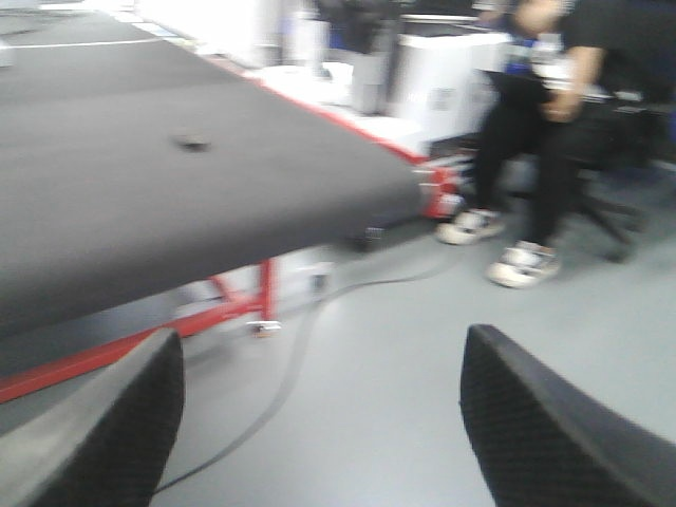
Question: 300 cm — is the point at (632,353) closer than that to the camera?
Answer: yes

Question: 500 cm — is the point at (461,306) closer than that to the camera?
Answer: yes

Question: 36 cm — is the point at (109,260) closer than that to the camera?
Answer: no

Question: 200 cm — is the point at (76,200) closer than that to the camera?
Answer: yes

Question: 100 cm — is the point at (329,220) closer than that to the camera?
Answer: yes

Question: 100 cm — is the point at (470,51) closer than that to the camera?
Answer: no

